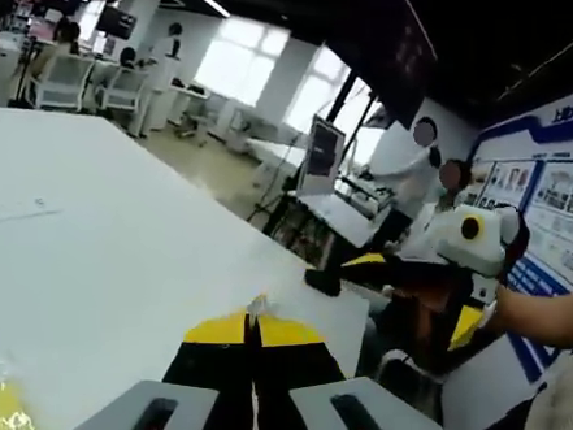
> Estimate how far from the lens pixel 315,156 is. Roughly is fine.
About 82 cm.
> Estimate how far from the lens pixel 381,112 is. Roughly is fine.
About 163 cm.
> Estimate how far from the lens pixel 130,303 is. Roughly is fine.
About 32 cm.
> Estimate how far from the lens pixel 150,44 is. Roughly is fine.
About 494 cm.
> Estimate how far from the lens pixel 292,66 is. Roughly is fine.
About 452 cm.
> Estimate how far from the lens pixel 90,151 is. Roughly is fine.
About 61 cm.
